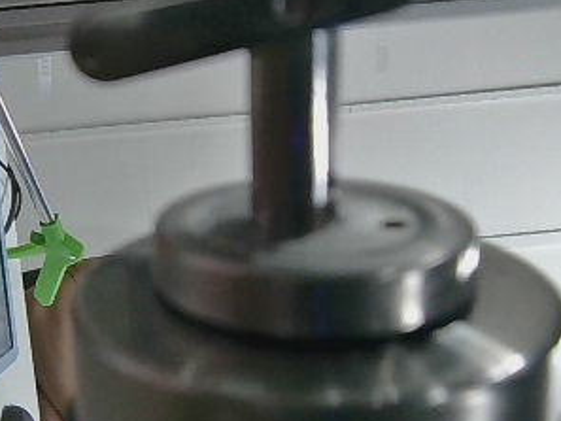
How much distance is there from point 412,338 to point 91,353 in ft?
0.280

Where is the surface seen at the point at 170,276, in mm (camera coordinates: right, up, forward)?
(-29, -18, 231)

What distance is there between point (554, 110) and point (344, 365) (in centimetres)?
249.5

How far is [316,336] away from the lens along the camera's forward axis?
0.209 m

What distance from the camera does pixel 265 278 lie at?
0.691ft

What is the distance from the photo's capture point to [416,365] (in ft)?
0.706

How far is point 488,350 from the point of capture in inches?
9.42

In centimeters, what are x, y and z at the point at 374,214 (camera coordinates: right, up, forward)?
(2.8, -0.1, 26.1)

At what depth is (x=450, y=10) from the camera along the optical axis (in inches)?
22.70

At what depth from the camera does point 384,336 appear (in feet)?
0.701

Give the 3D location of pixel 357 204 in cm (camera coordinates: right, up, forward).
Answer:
(2.3, 0.2, 26.8)

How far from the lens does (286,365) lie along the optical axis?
0.210 m

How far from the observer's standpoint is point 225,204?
25.8 cm

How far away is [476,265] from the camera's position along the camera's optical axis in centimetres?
29.6

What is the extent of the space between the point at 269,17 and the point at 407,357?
0.088 m
